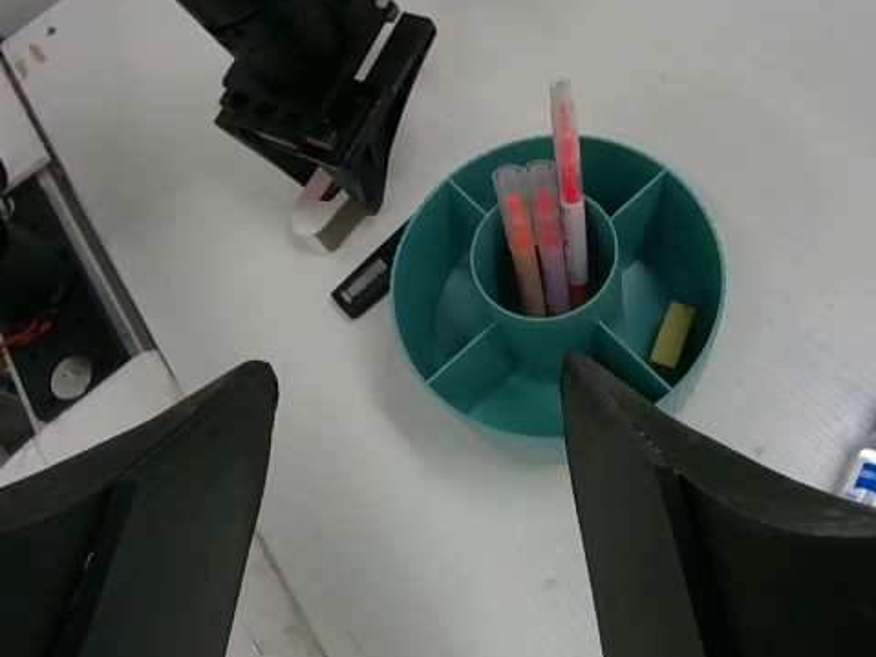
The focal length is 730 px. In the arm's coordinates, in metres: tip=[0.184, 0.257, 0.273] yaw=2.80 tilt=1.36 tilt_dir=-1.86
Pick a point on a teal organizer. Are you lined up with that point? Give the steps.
Teal organizer: at (485, 357)
Spot straight below the gripper: (553, 540)
Gap right in the picture ≈ -0.017 m
Gap up in the picture ≈ 0.071 m
Picture right, in the arm's axes = (cos(yaw), sin(yaw)) = (cos(2.80), sin(2.80)) = (-0.942, 0.335)
Picture up, in the arm's axes = (-sin(yaw), cos(yaw)) = (-0.335, -0.942)
Move = gap right × picture right + gap up × picture up = -0.017 × (-0.942, 0.335) + 0.071 × (-0.335, -0.942) = (-0.008, -0.073) m
Target = tip + move = (0.184, 0.257) + (-0.008, -0.073) = (0.176, 0.184) m
Distance to move = √((-0.008)² + (-0.073)²) = 0.073 m
Lined up (within 0.02 m)? 0.073 ≥ 0.02, so no
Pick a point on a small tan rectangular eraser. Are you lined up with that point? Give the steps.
Small tan rectangular eraser: at (681, 315)
Spot straight below the gripper: (553, 540)
Gap right in the picture ≈ 0.075 m
Gap up in the picture ≈ 0.091 m
Picture right, in the arm's axes = (cos(yaw), sin(yaw)) = (cos(2.80), sin(2.80)) = (-0.942, 0.335)
Picture up, in the arm's axes = (-sin(yaw), cos(yaw)) = (-0.335, -0.942)
Move = gap right × picture right + gap up × picture up = 0.075 × (-0.942, 0.335) + 0.091 × (-0.335, -0.942) = (-0.101, -0.061) m
Target = tip + move = (0.184, 0.257) + (-0.101, -0.061) = (0.083, 0.196) m
Distance to move = √((-0.101)² + (-0.061)²) = 0.118 m
Lined up (within 0.02 m)? 0.118 ≥ 0.02, so no
